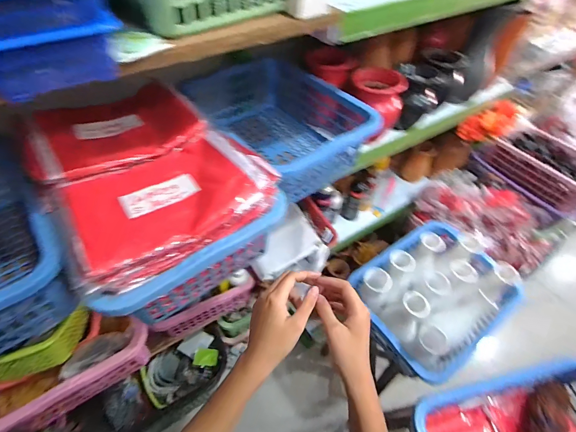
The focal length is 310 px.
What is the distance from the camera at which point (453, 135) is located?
1.181m

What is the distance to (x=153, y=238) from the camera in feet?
1.315

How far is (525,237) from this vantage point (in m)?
1.121

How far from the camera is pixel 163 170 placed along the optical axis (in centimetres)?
50.1

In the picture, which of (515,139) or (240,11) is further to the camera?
(515,139)

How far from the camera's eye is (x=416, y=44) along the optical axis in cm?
86.0

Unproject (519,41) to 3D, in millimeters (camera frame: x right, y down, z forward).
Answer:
(829, -626, 1109)

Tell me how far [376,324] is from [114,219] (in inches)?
25.14

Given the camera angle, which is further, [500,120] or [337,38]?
[500,120]

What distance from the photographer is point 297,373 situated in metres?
1.437

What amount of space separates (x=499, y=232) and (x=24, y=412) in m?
1.428

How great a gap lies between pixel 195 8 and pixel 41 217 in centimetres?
37.0

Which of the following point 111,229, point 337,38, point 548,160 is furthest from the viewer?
point 548,160

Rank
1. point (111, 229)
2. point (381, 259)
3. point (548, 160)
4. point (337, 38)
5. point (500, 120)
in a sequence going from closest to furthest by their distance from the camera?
point (111, 229), point (337, 38), point (381, 259), point (500, 120), point (548, 160)

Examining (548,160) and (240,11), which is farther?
(548,160)

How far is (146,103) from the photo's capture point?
1.938 feet

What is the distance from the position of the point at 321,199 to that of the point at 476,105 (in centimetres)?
57.7

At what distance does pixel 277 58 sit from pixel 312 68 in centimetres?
10.1

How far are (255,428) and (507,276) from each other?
1248mm

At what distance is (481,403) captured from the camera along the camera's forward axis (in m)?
0.672

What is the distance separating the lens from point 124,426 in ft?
3.281

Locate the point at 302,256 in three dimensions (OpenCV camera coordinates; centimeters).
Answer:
(3.9, 11.0, 83.1)

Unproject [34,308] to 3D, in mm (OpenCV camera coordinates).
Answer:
(-386, 141, 471)
